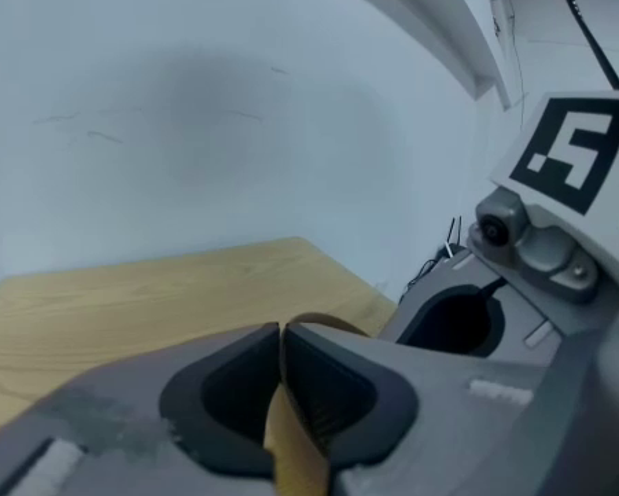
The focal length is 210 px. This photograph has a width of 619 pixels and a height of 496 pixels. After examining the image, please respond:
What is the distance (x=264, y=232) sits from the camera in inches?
15.55

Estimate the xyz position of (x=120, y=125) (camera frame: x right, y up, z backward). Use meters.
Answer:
(-0.254, 0.161, -0.178)

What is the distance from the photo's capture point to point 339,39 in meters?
0.303

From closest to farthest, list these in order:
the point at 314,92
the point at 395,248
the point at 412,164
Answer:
1. the point at 314,92
2. the point at 412,164
3. the point at 395,248

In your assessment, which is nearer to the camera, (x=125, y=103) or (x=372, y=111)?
(x=125, y=103)

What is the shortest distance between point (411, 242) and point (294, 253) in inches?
22.46

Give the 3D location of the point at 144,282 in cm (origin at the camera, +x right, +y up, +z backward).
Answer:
(-22.3, -5.5, -23.3)

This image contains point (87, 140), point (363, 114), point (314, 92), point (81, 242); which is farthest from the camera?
point (363, 114)

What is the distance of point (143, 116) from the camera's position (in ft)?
0.630

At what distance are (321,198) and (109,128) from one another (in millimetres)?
406

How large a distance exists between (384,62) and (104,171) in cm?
63.7

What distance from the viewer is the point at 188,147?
251 mm

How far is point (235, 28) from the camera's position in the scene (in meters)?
0.199

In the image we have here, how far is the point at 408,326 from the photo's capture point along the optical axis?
126 mm

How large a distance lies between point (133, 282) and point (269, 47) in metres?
0.429

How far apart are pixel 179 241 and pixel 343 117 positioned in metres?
0.410

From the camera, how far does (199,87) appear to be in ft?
0.718

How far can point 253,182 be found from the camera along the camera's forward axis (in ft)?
1.112

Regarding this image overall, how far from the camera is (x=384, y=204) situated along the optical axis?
0.585m

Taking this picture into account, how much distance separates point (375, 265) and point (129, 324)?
64.2cm

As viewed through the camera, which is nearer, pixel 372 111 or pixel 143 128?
pixel 143 128

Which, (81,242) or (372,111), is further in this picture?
(372,111)

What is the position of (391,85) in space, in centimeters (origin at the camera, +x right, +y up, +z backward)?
(23.2, 40.8, -43.6)
